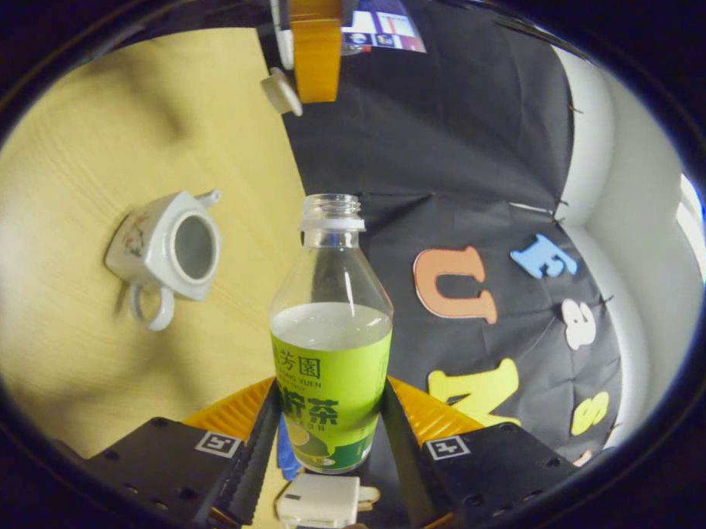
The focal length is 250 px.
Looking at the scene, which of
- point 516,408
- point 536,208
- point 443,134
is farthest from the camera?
point 536,208

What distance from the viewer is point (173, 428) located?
0.171 feet

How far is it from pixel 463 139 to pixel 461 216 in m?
0.43

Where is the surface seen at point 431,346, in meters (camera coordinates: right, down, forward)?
(0.223, 0.258, 0.628)

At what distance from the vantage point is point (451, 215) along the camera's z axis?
3.241 ft

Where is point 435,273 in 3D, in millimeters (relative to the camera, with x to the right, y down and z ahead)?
(281, 34, 797)

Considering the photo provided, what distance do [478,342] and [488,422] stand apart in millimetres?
283

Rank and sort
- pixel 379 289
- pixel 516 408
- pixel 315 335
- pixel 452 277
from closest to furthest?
pixel 315 335 → pixel 379 289 → pixel 516 408 → pixel 452 277

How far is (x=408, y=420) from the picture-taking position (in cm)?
8.6

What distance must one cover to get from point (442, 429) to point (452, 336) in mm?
649

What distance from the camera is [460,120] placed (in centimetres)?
93.4

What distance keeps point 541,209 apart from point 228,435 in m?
1.73

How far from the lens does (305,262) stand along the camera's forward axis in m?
0.11

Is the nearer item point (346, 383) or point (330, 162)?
point (346, 383)

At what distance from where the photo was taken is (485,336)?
0.65 m

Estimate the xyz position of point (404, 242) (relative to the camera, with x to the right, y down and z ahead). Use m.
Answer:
(0.188, -0.092, 0.877)

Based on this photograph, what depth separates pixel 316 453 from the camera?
3.97 inches

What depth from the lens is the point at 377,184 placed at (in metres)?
0.93

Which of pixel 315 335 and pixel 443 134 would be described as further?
pixel 443 134

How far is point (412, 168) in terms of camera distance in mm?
918

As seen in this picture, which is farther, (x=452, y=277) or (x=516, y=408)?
(x=452, y=277)

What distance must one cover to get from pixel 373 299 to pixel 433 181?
1022 millimetres

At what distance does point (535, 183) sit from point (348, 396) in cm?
152.7
